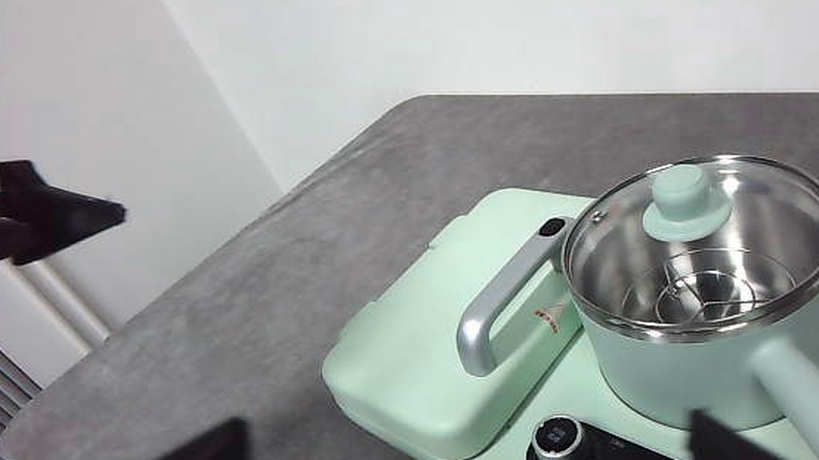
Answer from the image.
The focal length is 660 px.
[request] Give me the side offset to the pot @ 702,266, measured from the fingertips.
[A] 14 centimetres to the left [B] 14 centimetres to the right
[reply] B
[request] Distance from the jaw tips to the pot along the approach axis?
[A] 26 centimetres [B] 12 centimetres [C] 6 centimetres
[reply] A
[request] How far off are the gripper fingertips from the chrome handle @ 473,337?
[A] 32 centimetres [B] 16 centimetres
[reply] A
